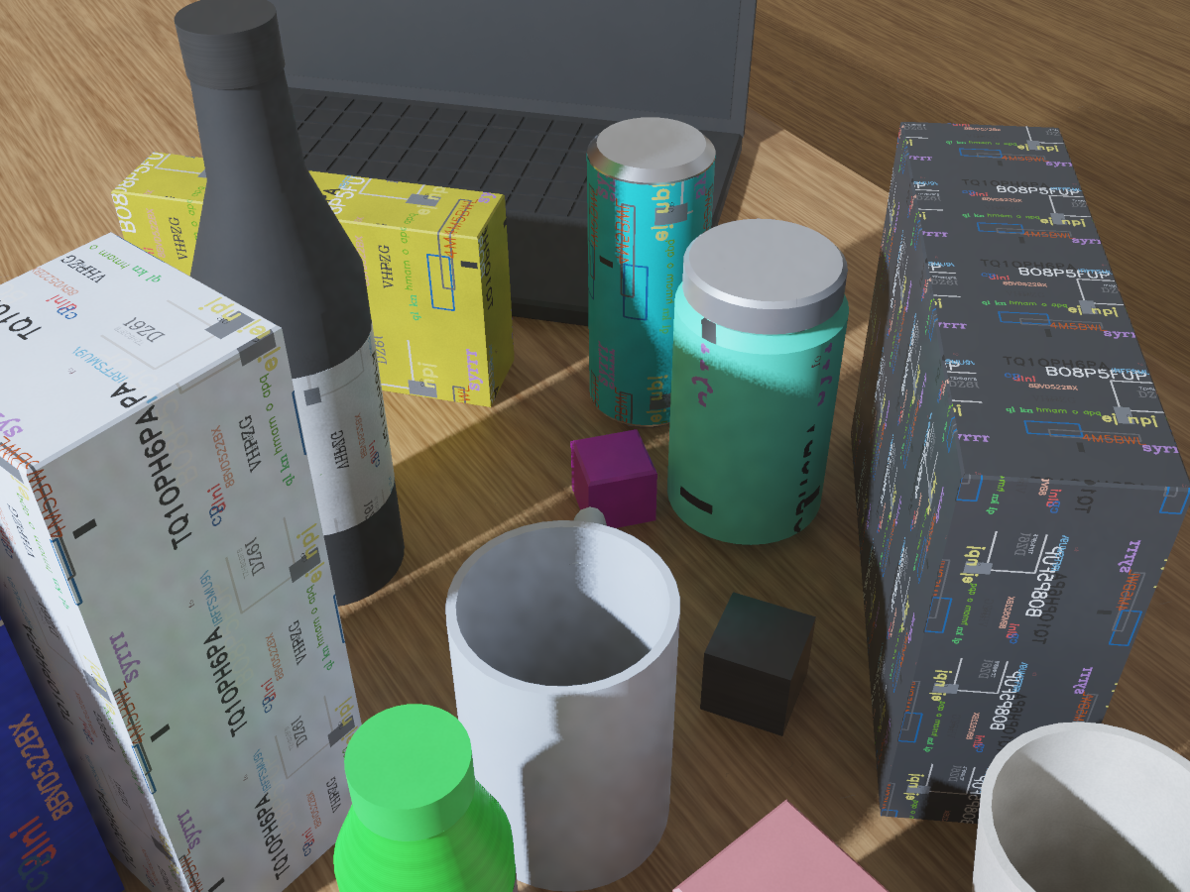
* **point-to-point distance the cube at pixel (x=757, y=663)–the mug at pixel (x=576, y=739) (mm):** 104
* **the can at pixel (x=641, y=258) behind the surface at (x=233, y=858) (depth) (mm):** 143
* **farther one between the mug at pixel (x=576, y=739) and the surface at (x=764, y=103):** surface at (x=764, y=103)
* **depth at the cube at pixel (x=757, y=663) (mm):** 452
